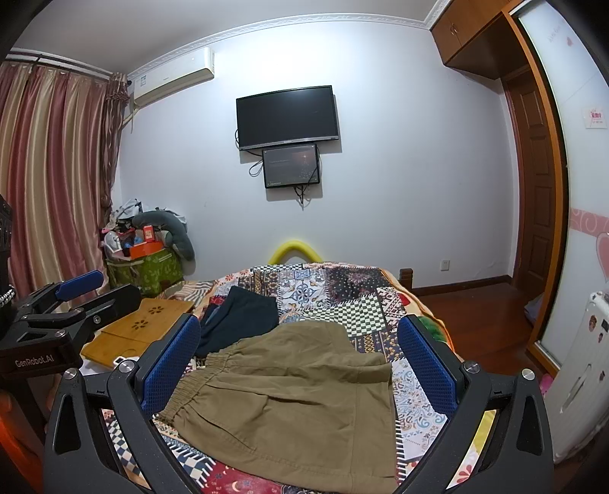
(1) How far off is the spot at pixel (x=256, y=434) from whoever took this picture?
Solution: 0.25 meters
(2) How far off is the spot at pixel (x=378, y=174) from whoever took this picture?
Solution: 1.61 meters
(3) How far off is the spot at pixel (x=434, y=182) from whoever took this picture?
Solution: 1.58 meters
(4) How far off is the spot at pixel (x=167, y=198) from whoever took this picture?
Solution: 1.82 meters
